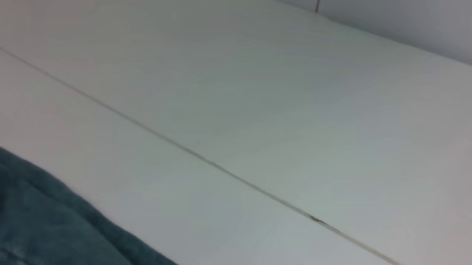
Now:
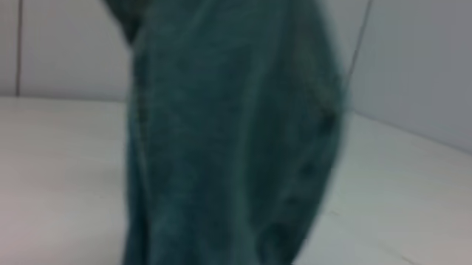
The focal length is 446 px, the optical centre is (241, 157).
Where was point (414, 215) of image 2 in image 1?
[212, 90]
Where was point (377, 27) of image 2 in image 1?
out of view
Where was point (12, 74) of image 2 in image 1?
out of view
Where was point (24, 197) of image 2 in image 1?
out of view
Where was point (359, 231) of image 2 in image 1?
[145, 120]
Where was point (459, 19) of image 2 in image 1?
out of view
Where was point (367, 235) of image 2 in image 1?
[152, 123]
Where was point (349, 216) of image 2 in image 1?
[140, 105]
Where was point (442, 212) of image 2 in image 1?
[243, 80]
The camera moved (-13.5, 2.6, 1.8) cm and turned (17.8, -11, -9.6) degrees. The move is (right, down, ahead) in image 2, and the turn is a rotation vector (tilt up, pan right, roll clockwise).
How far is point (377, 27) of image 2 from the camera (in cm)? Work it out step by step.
Match in image 1: out of view, so can't triangulate
Depth ≈ 99.3 cm
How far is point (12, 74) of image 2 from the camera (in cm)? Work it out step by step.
Match in image 1: out of view, so can't triangulate
Depth ≈ 64.9 cm
